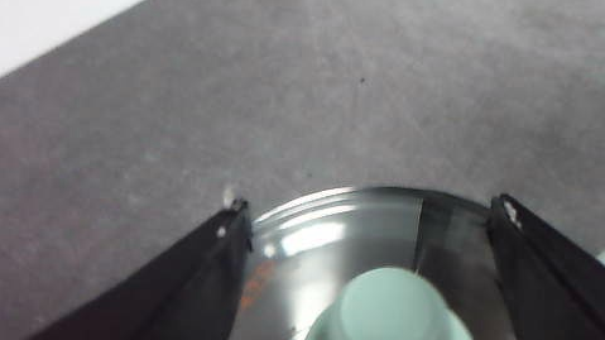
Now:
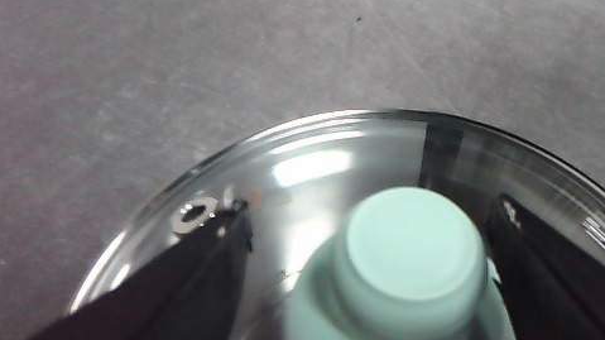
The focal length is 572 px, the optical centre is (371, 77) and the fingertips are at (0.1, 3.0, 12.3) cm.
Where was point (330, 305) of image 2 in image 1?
out of view
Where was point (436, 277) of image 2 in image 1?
out of view
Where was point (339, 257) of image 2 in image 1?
[334, 326]
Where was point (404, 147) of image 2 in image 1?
[401, 218]
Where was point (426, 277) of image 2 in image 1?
out of view
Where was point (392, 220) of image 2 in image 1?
[376, 298]
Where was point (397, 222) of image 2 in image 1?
[382, 299]
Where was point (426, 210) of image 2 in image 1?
[403, 289]
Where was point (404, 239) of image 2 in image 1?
[387, 313]
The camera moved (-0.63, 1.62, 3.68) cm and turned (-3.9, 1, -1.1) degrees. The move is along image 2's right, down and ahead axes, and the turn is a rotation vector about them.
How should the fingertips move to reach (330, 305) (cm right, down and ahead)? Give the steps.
Same point in image 1: out of view, so can't triangulate
Estimated depth ≈ 11.4 cm
Right of the camera = (x - centre x) * depth / focal length = (330 - 371) * 11.4 / 572 = -0.8 cm
Down from the camera = (y - centre y) * depth / focal length = (305 - 77) * 11.4 / 572 = 4.5 cm
Offset = (right, down, depth) - fingertips = (-0.8, 4.5, 11.4) - (0.1, 3.0, 12.3) = (-0.9, 1.5, -0.9) cm
Between the fingers? maybe
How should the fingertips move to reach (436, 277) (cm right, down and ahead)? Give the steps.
Same point in image 1: out of view, so can't triangulate
Estimated depth ≈ 10.5 cm
Right of the camera = (x - centre x) * depth / focal length = (436 - 371) * 10.5 / 572 = 1.2 cm
Down from the camera = (y - centre y) * depth / focal length = (277 - 77) * 10.5 / 572 = 3.7 cm
Offset = (right, down, depth) - fingertips = (1.2, 3.7, 10.5) - (0.1, 3.0, 12.3) = (1.1, 0.7, -1.8) cm
Between the fingers? yes
